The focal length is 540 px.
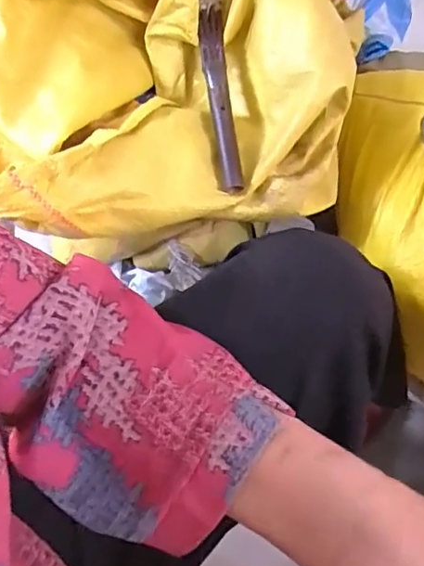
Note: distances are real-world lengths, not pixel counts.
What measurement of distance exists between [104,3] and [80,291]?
0.27m

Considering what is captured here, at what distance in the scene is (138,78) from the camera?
44.7 centimetres

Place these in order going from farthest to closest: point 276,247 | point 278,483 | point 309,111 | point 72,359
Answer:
point 309,111 > point 276,247 > point 72,359 > point 278,483

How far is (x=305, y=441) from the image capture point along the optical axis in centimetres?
27.5

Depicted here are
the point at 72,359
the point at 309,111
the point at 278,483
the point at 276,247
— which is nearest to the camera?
the point at 278,483

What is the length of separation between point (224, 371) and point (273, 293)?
0.10 m

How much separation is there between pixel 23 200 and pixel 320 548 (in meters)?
0.28

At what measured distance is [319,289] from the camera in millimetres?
380

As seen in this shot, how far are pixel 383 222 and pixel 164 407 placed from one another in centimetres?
26.6

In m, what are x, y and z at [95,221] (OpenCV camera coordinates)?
(-0.087, -0.046, 0.397)

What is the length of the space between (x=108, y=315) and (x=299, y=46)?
28.5 cm

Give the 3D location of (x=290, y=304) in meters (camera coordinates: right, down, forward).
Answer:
(0.058, 0.015, 0.393)

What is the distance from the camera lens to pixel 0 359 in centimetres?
29.2

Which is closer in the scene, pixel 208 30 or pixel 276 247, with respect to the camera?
pixel 276 247

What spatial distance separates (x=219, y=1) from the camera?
1.469 ft

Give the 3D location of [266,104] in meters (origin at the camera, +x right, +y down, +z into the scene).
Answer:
(0.046, -0.150, 0.436)

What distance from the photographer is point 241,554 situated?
0.72m

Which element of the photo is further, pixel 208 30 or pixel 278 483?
pixel 208 30

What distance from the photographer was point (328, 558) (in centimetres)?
25.8

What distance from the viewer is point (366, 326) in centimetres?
38.5

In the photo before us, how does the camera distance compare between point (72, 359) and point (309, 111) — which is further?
point (309, 111)

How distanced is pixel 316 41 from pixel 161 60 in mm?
135

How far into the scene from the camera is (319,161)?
43.1 cm
